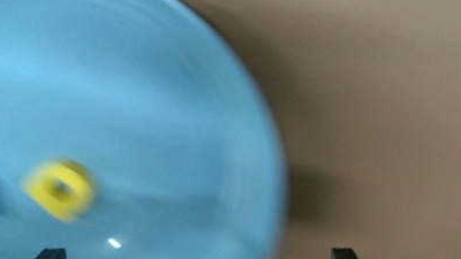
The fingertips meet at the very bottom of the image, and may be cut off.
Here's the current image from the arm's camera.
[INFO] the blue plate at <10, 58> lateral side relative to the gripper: left
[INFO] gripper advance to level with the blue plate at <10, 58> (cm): 3.3
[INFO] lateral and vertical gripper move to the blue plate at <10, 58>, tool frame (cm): left: 8.3, up: 7.3
